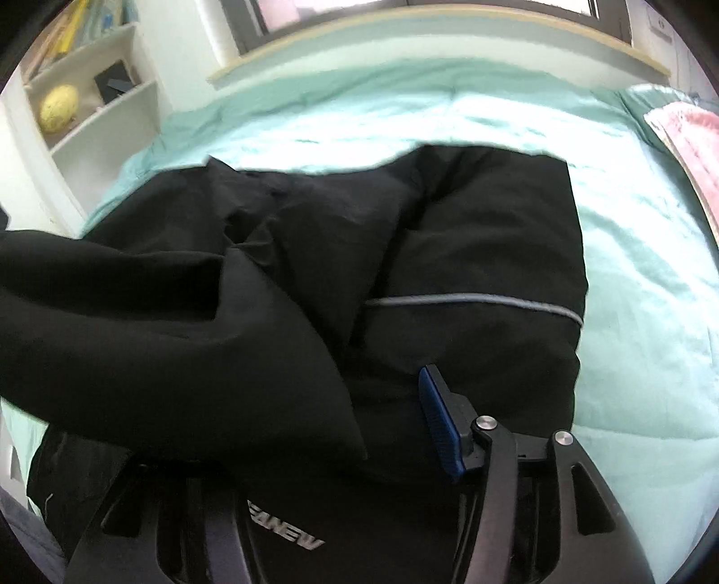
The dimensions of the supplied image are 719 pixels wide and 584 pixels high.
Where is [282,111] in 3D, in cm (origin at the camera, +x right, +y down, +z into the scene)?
(-20.8, -51.6, 61.3)

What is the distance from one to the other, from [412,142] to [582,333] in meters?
0.339

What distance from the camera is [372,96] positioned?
0.514 meters

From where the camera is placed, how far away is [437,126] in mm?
375

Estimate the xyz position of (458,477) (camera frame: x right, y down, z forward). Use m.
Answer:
(0.027, 0.047, 0.060)

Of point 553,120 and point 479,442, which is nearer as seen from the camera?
point 479,442

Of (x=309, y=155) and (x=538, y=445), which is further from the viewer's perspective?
(x=309, y=155)

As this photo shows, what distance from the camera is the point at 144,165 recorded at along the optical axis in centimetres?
73.4

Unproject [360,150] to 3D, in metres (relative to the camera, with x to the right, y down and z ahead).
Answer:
(0.003, -0.220, 0.366)

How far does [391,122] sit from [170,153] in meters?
0.890

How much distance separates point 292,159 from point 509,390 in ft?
1.398

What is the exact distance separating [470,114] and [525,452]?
50.1cm

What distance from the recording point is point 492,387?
10.1 centimetres

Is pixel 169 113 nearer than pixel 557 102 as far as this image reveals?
No

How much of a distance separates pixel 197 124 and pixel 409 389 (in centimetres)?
111.5

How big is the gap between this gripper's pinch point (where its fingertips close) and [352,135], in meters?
0.421

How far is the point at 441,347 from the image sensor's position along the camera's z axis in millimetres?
115

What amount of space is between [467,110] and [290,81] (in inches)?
21.39

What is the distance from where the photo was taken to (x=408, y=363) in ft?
0.382

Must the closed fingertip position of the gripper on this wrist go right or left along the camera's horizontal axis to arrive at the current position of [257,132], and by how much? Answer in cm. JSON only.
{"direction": "left", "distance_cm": 24.2}

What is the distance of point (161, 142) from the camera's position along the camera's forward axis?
797 mm

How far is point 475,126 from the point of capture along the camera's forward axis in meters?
0.348

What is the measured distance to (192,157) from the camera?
0.620 meters

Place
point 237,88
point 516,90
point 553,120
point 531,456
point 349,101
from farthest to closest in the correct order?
point 237,88 > point 349,101 > point 516,90 > point 553,120 > point 531,456

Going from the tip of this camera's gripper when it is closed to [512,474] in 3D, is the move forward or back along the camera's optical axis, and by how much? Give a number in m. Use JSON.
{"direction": "back", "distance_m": 0.080}

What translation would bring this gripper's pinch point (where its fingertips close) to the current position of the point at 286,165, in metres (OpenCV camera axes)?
(-0.111, -0.243, 0.253)

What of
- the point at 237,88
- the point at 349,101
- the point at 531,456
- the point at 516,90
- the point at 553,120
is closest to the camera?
the point at 531,456
